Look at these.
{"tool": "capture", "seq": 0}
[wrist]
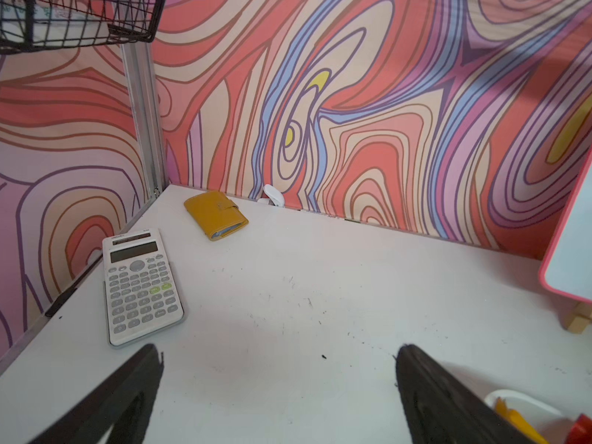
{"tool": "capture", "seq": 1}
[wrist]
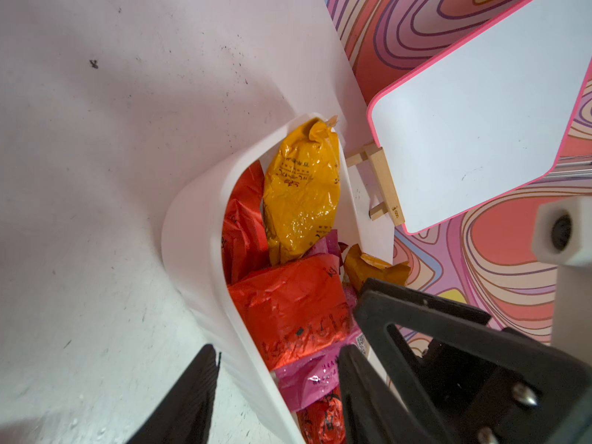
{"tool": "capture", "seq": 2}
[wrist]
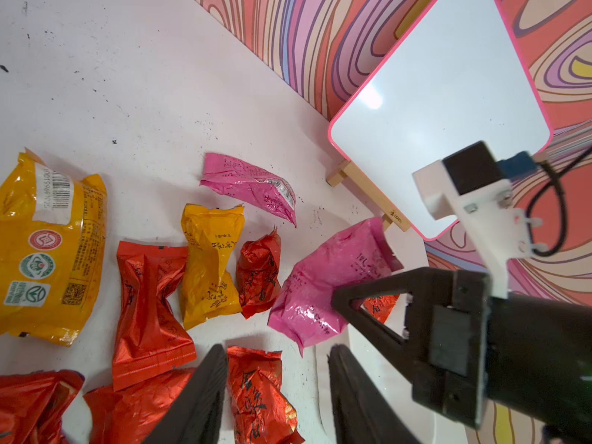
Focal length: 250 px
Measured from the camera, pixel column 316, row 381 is 298 mm away.
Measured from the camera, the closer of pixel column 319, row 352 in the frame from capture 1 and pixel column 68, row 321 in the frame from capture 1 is pixel column 68, row 321 in the frame from capture 1.
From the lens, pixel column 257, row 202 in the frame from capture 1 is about 172 mm away.
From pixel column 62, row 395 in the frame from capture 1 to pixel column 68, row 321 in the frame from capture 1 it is 30 mm.
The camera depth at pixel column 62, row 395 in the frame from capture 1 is 105 mm.
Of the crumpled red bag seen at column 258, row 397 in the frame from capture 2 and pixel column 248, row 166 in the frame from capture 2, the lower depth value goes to the crumpled red bag seen at column 258, row 397 in the frame from capture 2.
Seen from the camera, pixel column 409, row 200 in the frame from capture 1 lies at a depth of 481 mm.
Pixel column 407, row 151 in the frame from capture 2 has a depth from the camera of 449 mm.
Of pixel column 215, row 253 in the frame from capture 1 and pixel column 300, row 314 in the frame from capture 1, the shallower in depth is pixel column 215, row 253 in the frame from capture 1.
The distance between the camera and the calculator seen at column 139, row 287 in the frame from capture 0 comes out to 313 mm.
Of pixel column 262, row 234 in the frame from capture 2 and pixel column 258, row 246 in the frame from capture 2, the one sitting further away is pixel column 262, row 234 in the frame from capture 2.
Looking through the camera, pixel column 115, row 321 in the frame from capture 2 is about 183 mm away.
